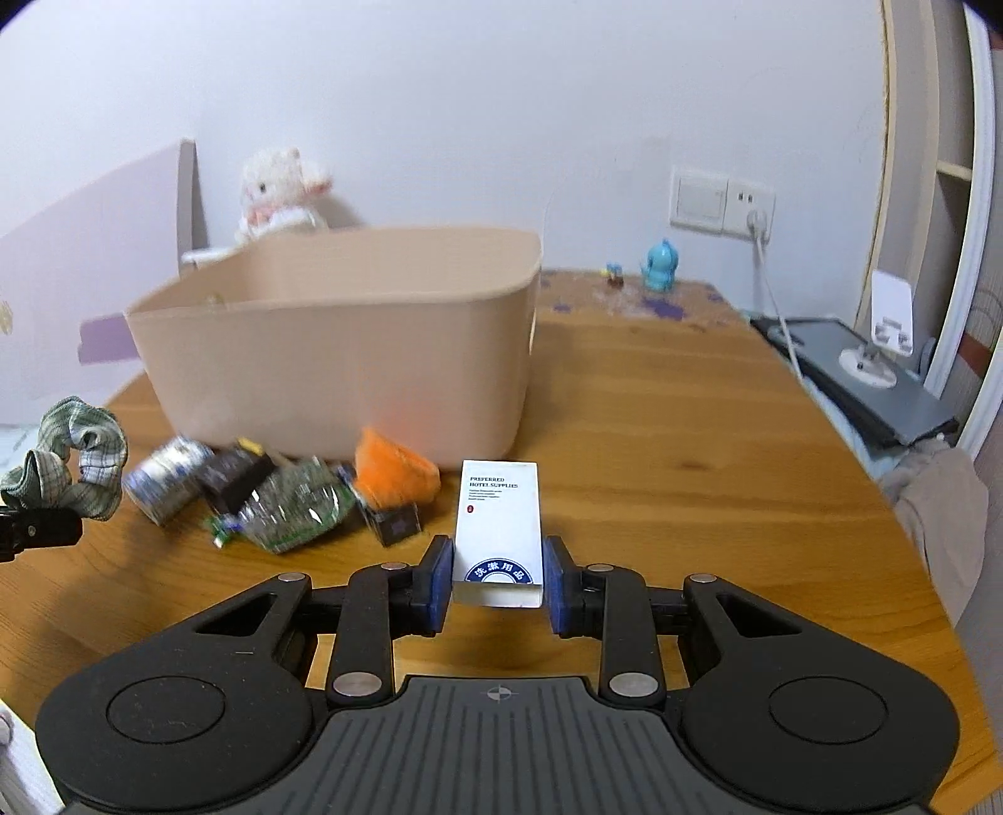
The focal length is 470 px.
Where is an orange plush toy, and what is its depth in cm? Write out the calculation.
Pixel: (392, 474)
Opposite edges: (355, 460), (430, 500)
Size in pixels = √((430 - 355)² + (500 - 460)²) = 85 px
Physical size ≈ 4.4 cm
Distance = focal length × physical size / size in pixels = 470 × 4.4 / 85 = 24.3 cm
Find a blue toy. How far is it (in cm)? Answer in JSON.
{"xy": [663, 259], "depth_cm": 59.2}
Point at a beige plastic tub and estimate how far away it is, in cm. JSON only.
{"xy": [294, 343], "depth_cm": 23.4}
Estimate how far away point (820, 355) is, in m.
0.54
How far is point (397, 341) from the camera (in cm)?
22.9
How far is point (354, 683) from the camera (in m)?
0.06
